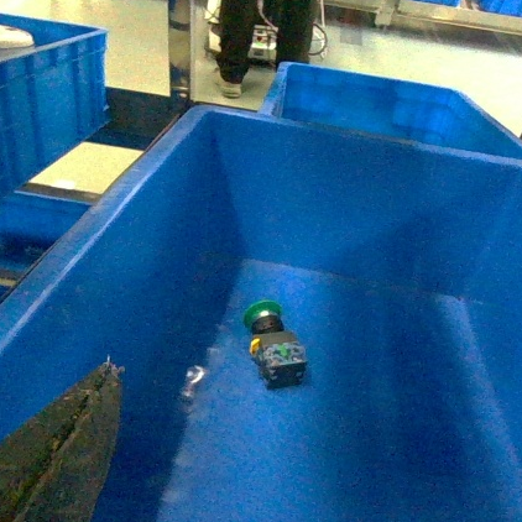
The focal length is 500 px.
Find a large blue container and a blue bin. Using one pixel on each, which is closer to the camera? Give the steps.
Large blue container: pixel (51, 106), depth ≈ 71.5 cm
Blue bin: pixel (400, 109), depth ≈ 93.0 cm
Comparison: 71.5 < 93.0
Closer to the camera: large blue container
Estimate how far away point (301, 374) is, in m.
0.424
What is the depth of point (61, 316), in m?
0.245
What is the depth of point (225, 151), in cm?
51.9
